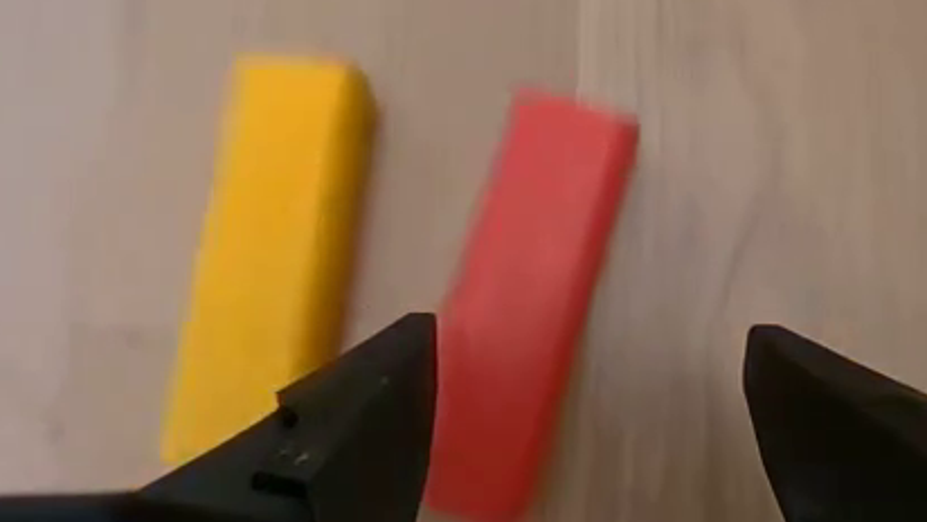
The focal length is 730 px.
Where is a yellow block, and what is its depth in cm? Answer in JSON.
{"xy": [268, 277], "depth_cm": 12.6}
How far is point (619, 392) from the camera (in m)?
0.136
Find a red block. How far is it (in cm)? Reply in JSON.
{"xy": [527, 304], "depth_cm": 12.7}
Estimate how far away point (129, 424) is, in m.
0.137
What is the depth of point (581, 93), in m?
0.150
